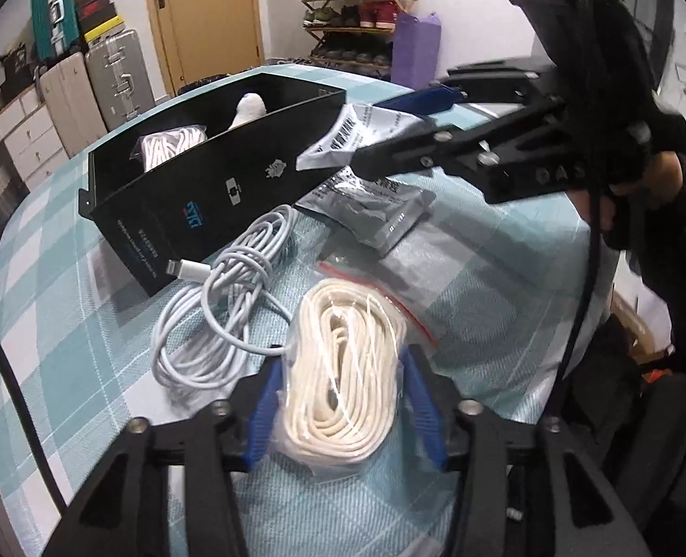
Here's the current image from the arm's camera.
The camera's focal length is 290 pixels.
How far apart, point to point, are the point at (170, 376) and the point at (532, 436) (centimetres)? 14.2 cm
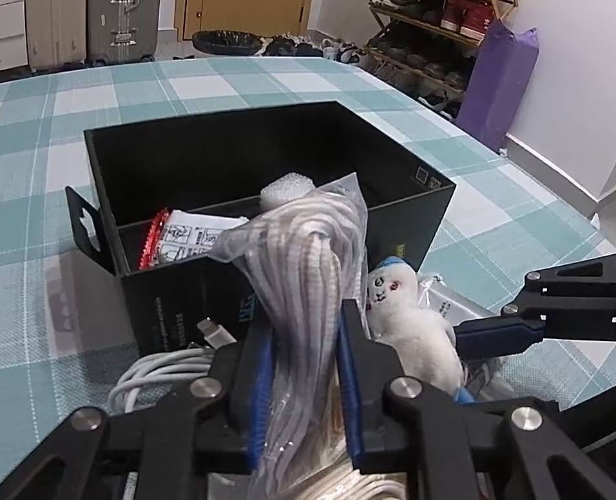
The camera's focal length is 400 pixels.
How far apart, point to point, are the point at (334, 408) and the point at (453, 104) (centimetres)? 148.4 cm
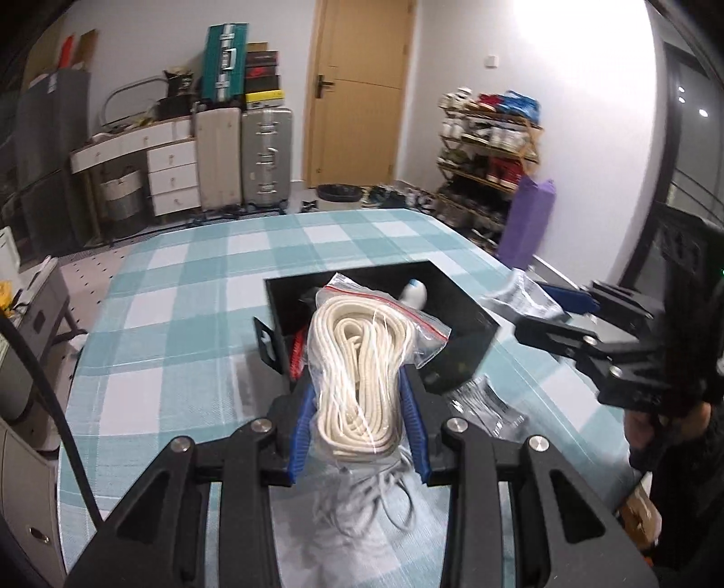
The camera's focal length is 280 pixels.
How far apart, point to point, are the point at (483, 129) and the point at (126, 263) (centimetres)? 161.2 cm
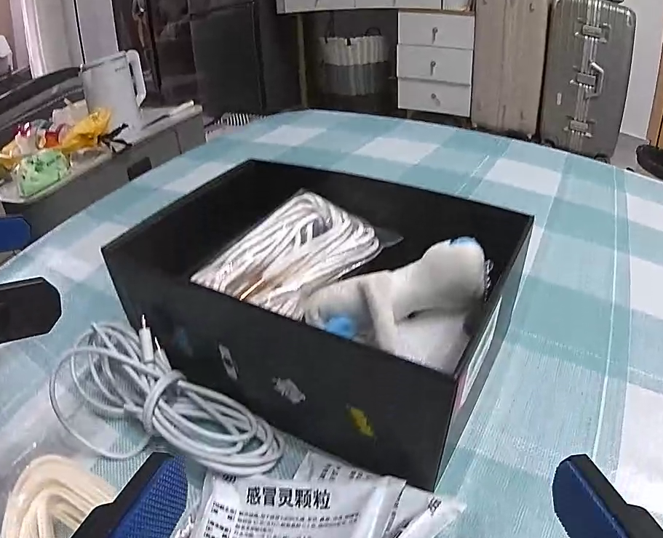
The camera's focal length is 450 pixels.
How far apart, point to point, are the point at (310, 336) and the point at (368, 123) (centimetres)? 48.9 cm
